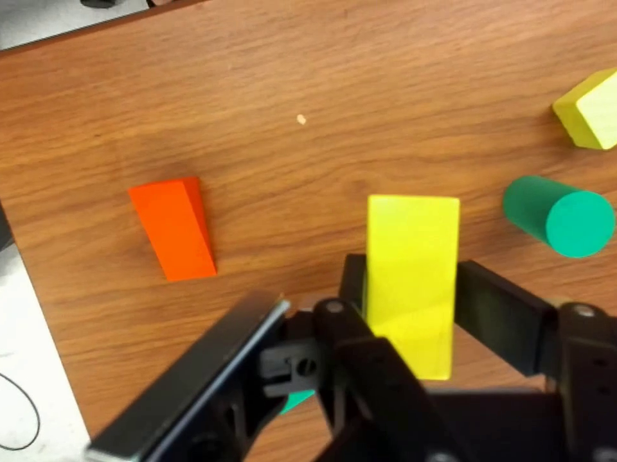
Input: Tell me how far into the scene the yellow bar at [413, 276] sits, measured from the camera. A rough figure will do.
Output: 16 cm
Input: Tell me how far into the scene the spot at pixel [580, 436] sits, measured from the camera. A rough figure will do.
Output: 7 cm
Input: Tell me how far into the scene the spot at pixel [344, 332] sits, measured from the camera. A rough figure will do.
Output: 11 cm
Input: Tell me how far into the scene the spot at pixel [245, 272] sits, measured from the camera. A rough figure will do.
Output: 28 cm
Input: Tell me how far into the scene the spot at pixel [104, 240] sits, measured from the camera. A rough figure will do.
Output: 29 cm
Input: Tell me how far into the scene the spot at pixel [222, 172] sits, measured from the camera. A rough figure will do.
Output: 27 cm
